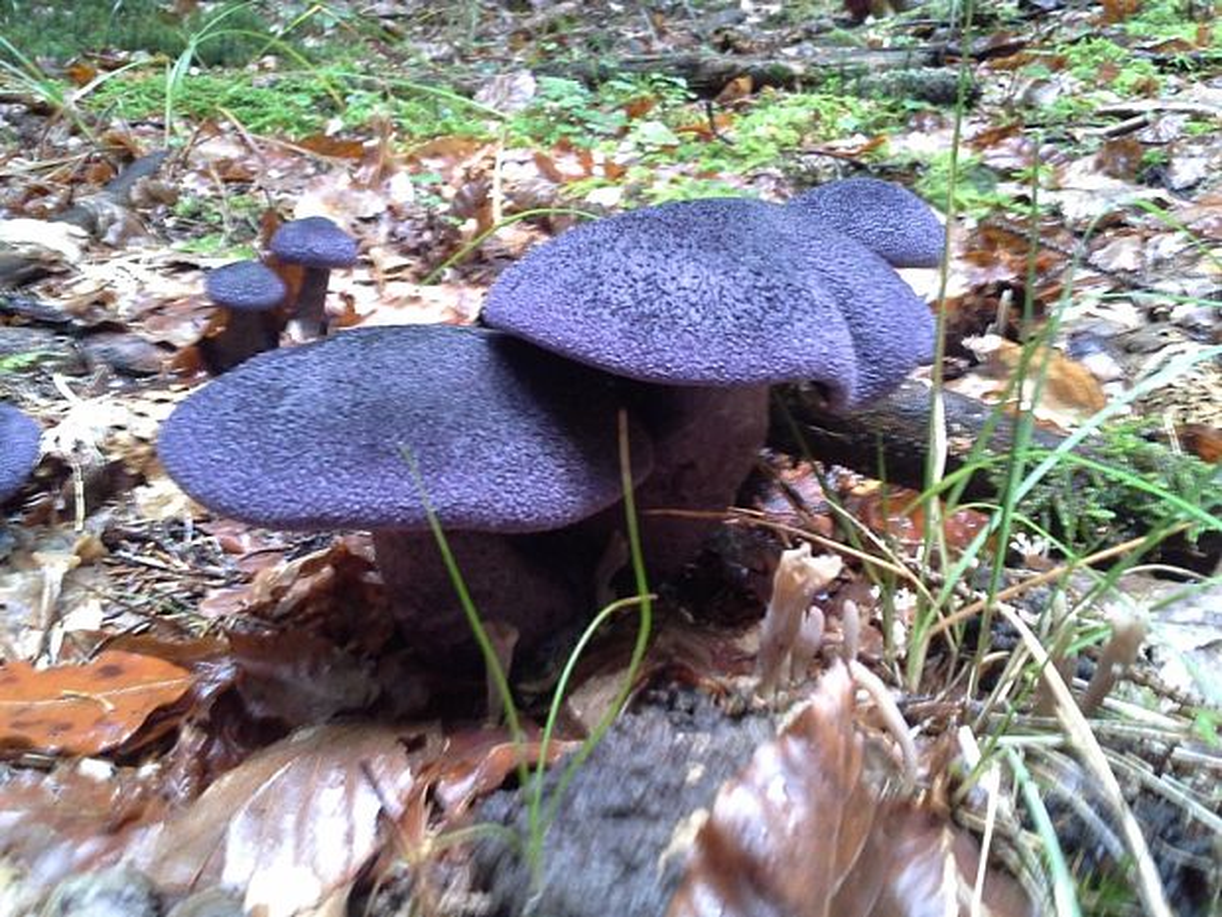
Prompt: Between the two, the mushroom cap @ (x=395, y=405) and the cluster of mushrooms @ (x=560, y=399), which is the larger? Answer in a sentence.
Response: Taking the mushroom cap @ (x=395, y=405) and the cluster of mushrooms @ (x=560, y=399) at their real sizes, the bigger is the cluster of mushrooms.

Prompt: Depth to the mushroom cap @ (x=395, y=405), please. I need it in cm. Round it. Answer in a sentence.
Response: The camera sees the mushroom cap @ (x=395, y=405) at a depth of 29 cm.

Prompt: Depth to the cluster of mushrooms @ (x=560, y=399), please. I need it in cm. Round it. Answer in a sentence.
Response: The distance between the lens and the cluster of mushrooms @ (x=560, y=399) is 31 cm.

